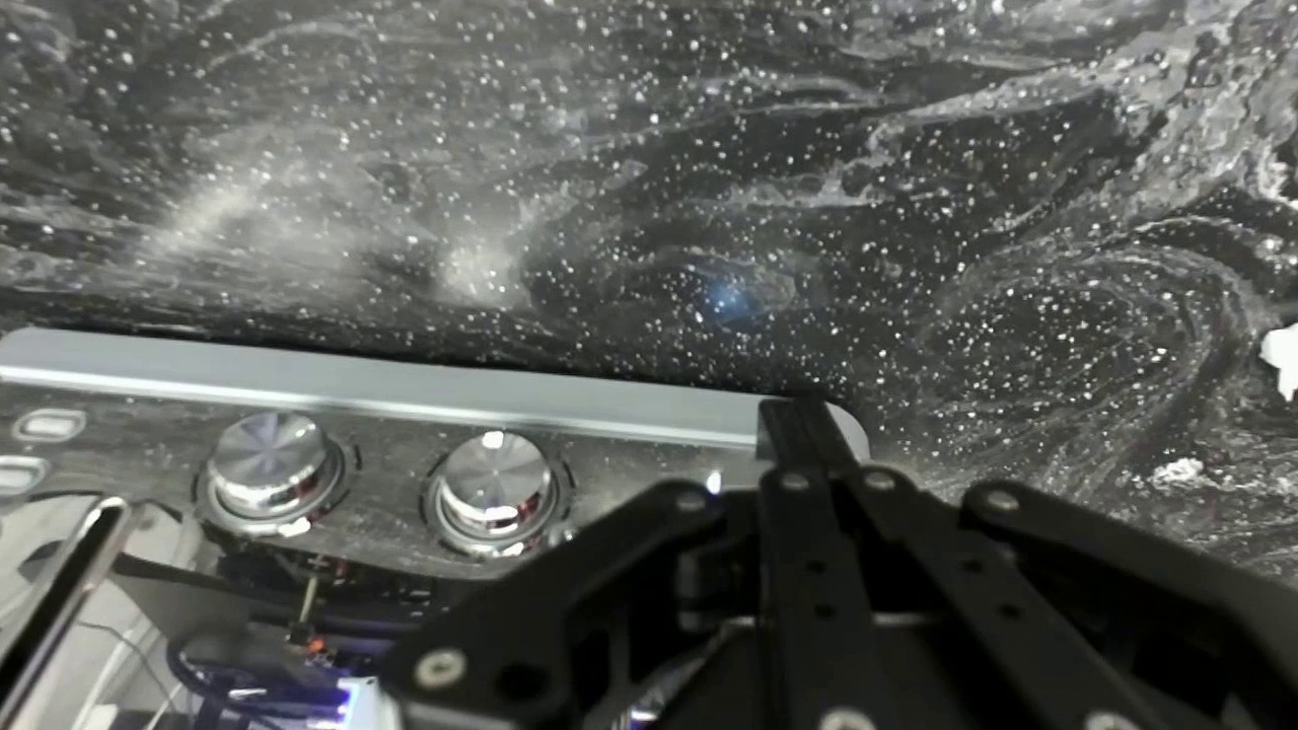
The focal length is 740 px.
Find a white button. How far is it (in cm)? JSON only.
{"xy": [52, 424], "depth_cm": 19.8}
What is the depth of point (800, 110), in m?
0.181
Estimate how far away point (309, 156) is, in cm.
19.4
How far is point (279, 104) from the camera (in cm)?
18.5
